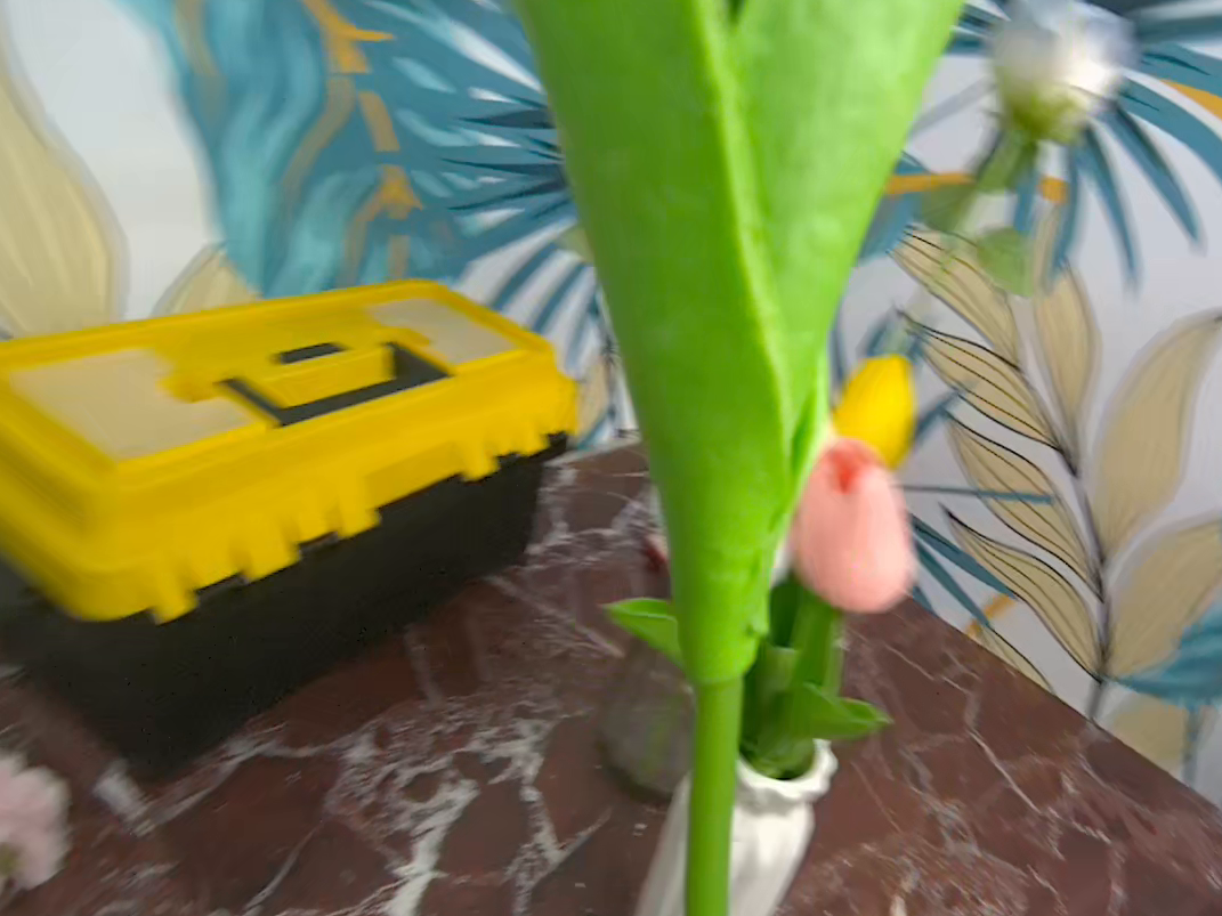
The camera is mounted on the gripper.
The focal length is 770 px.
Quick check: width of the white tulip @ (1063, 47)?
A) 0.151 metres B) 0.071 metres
B)
